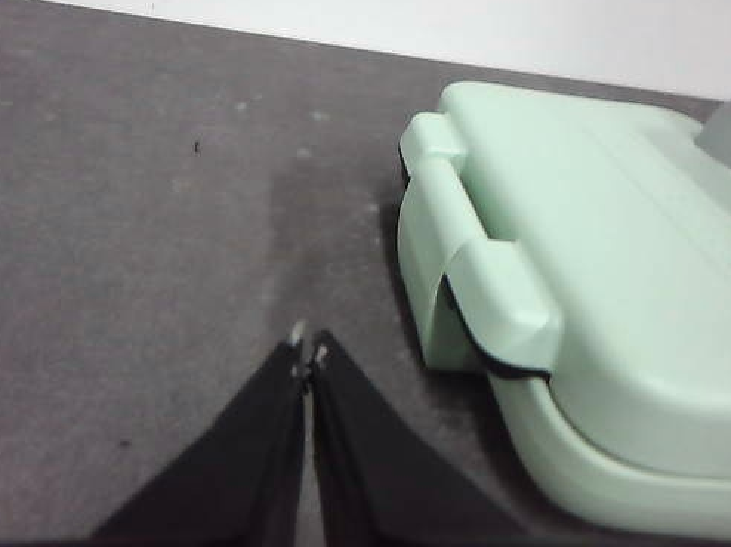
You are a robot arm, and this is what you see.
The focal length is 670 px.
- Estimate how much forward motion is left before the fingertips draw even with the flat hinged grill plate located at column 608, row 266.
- 0.12 meters or so.
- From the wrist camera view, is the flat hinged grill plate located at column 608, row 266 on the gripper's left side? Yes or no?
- No
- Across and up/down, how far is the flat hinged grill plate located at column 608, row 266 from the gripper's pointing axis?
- The gripper should go 0.11 meters right and 0.04 meters down.
